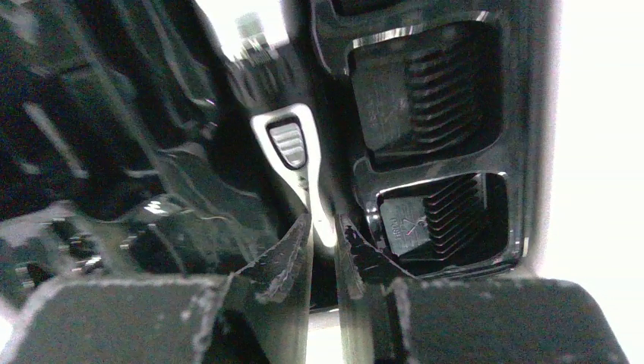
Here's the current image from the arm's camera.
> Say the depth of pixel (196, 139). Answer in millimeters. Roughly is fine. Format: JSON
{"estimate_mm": 131}
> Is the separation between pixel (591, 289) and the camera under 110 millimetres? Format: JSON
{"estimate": false}
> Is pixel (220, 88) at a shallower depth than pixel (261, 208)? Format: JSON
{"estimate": true}
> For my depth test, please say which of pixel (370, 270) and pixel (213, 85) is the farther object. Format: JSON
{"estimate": "pixel (213, 85)"}
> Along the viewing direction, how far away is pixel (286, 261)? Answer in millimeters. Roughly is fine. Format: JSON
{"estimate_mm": 90}
